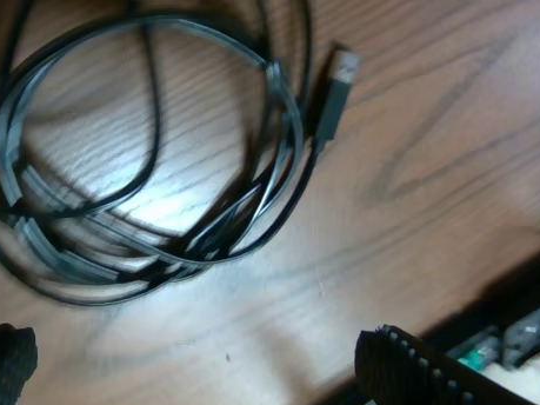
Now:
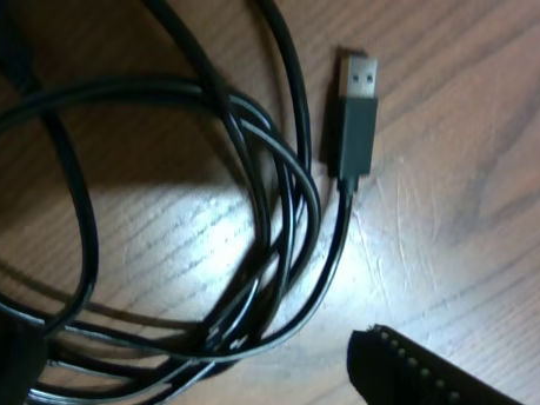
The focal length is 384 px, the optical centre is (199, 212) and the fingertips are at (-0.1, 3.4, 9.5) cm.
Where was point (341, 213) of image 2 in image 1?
[308, 167]
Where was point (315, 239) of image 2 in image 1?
[285, 183]
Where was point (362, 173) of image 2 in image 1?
[329, 139]
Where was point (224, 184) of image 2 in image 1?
[232, 124]
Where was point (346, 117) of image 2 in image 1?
[329, 93]
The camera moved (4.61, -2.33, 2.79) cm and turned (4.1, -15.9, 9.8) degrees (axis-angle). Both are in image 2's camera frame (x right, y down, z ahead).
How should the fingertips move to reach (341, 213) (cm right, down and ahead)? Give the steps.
In image 1: (308, 167)
Lens distortion: small
Corrected for the turn = (308, 167) rotated by (-4.1, 15.9, -9.8) degrees = (426, 161)
Disparity in x = 426 − 341 = 85 px
Pixels from centre = 426 − 199 = 227 px
Depth = (focal length × move right − pixels from centre × move ahead) / disparity = (384 × 4.61 − 227 × 2.79) / 85 = (1770.24 − 633.33) / 85 = 1136.91 / 85 = 13.4 cm
Right of the camera = (x − centre x) × depth / focal length = (341 − 199) × 13.4 / 384 = 5.0 cm
Down from the camera = (y − centre y) × depth / focal length = (213 − 212) × 13.4 / 384 = 0.0 cm
From the fingertips = (right, down, depth) − fingertips = (5.0, 0.0, 13.4) − (-0.1, 3.4, 9.5) = (5.1, -3.4, 3.9) cm
Between the fingers? no
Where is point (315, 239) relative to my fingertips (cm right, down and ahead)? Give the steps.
In image 1: (285, 183)
Lens distortion: small
Corrected for the turn = (285, 183) rotated by (-4.1, 15.9, -9.8) degrees = (402, 183)
Disparity in x = 402 − 315 = 87 px
Pixels from centre = 402 − 199 = 203 px
Depth = (focal length × move right − pixels from centre × move ahead) / disparity = (384 × 4.61 − 203 × 2.79) / 87 = (1770.24 − 566.37) / 87 = 1203.87 / 87 = 13.8 cm
Right of the camera = (x − centre x) × depth / focal length = (315 − 199) × 13.8 / 384 = 4.2 cm
Down from the camera = (y − centre y) × depth / focal length = (239 − 212) × 13.8 / 384 = 1.0 cm
From the fingertips = (right, down, depth) − fingertips = (4.2, 1.0, 13.8) − (-0.1, 3.4, 9.5) = (4.3, -2.4, 4.3) cm
Between the fingers? no
